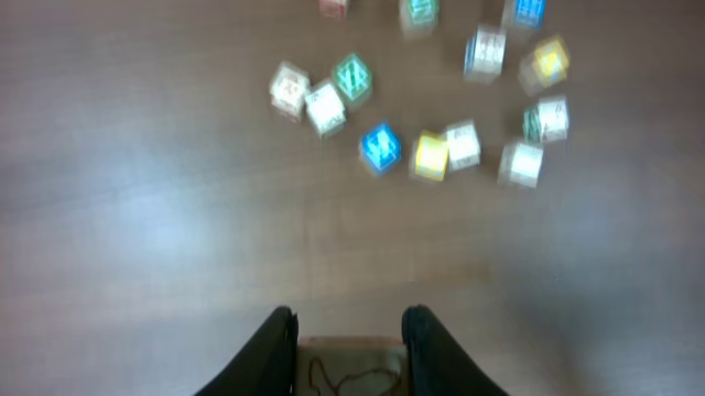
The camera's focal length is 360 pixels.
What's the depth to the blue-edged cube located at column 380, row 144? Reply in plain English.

It's roughly 34.5 centimetres from the lens.

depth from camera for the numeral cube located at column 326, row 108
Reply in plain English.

34.2 centimetres or so.

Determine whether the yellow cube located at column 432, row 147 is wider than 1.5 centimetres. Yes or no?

yes

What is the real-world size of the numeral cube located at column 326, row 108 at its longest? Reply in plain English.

Best guess, 5.0 centimetres.

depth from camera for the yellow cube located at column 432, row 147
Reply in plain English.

About 34.7 centimetres from the camera.

